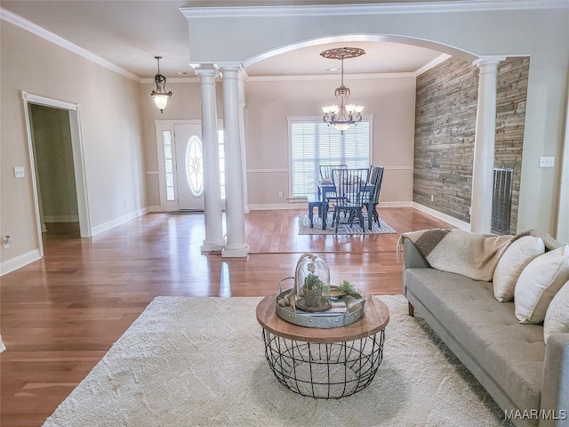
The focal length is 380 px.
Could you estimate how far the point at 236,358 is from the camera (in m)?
2.44

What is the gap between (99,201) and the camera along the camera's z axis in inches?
258

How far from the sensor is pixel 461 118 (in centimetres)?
606

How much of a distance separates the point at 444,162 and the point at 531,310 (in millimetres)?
5421

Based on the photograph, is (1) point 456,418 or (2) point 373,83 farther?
(2) point 373,83

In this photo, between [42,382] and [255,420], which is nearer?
[255,420]

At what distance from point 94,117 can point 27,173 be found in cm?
203

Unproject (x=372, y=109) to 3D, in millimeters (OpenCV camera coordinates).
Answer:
(1930, -2259, 8398)

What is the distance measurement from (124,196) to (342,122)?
14.5 ft

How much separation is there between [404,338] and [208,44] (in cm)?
365

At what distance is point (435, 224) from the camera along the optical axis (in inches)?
259

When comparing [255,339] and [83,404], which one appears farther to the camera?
[255,339]

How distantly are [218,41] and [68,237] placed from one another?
4044 mm

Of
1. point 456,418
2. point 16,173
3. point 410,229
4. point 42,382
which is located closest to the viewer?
point 456,418

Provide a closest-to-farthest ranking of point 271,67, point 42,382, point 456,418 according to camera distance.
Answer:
point 456,418
point 42,382
point 271,67

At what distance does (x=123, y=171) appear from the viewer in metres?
7.45

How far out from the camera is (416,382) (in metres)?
2.14

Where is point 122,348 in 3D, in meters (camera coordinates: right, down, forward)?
(-1.09, 0.91, 2.59)

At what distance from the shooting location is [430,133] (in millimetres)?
7496

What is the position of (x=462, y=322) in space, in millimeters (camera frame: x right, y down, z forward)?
(928, 567, 2004)

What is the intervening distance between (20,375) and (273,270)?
2458 millimetres

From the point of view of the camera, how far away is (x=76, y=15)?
4484 mm

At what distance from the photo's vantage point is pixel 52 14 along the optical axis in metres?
4.45
